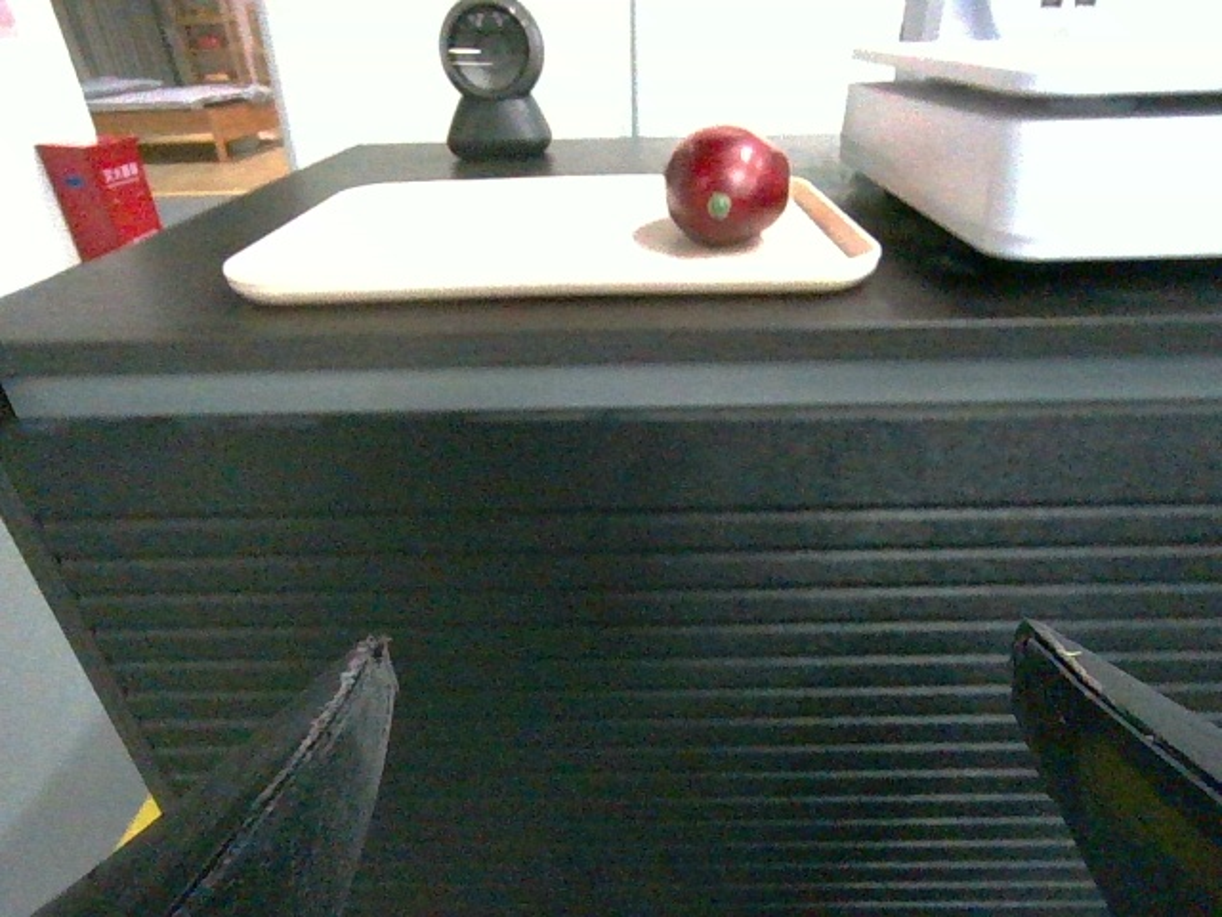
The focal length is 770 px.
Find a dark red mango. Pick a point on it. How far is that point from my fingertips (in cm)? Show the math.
Where the fingertips would meet: at (696, 649), depth ≈ 10.0 cm
Dark red mango: at (726, 186), depth ≈ 36.6 cm
Ahead = object depth - fingertip depth = 36.6 - 10.0 = 26.6 cm
Right of the fingertips ≈ 3.8 cm
Down from the fingertips ≈ -16.1 cm
Distance = √(ahead² + right² + down²) = √(26.6² + 3.8² + (-16.1)²) = 31.3 cm
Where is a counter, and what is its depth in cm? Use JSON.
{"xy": [571, 342], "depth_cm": 31.5}
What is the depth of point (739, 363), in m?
0.317
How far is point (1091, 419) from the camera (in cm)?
32.1
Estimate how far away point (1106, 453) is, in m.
0.329
